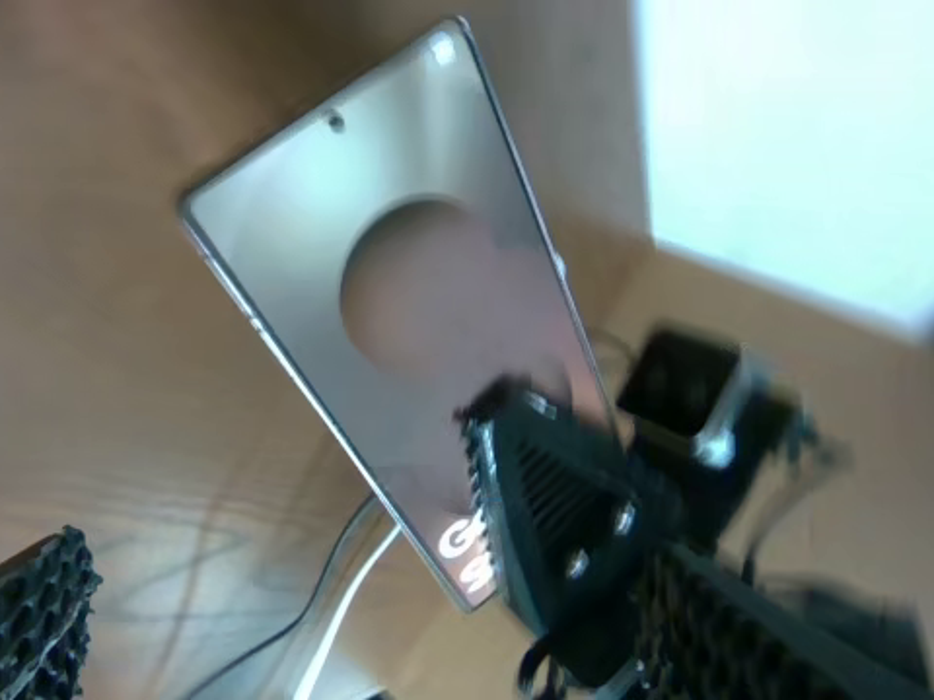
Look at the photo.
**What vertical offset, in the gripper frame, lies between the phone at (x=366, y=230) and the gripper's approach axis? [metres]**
0.034 meters up

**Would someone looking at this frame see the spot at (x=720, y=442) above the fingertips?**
yes

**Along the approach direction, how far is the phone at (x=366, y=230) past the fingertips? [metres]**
approximately 0.069 meters

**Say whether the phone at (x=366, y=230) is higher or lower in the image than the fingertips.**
higher

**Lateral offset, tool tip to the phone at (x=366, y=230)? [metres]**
0.003 meters to the left

